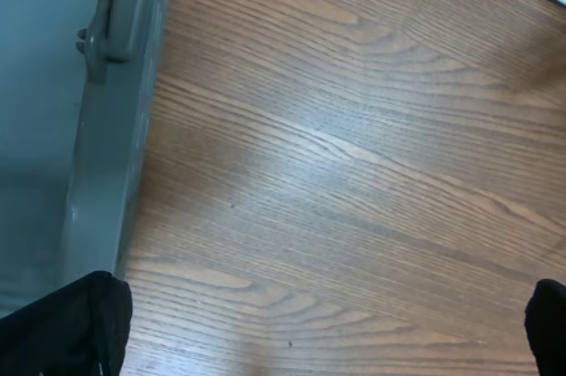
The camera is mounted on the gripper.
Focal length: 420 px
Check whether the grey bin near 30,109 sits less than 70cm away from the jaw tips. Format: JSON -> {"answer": true}
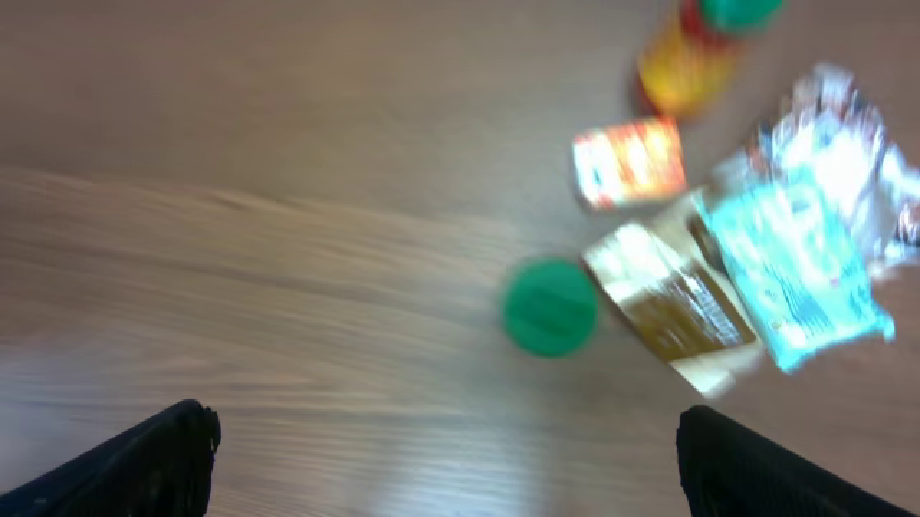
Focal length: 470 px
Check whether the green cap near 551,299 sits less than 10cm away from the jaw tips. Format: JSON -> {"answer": false}
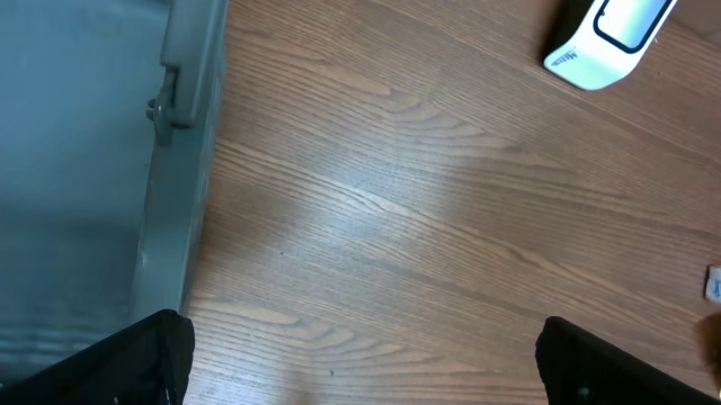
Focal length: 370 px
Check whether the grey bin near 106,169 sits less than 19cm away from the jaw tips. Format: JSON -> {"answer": false}
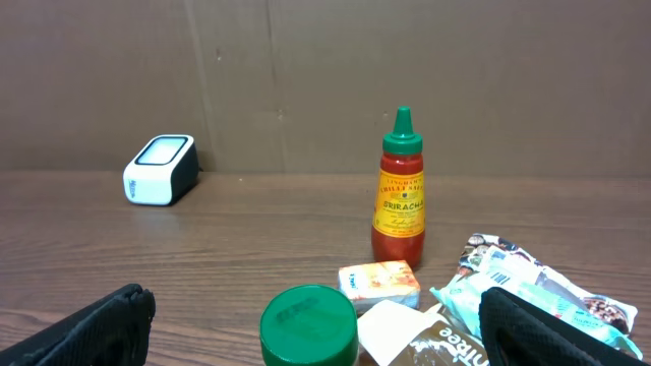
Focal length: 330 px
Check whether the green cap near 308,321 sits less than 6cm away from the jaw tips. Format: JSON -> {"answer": false}
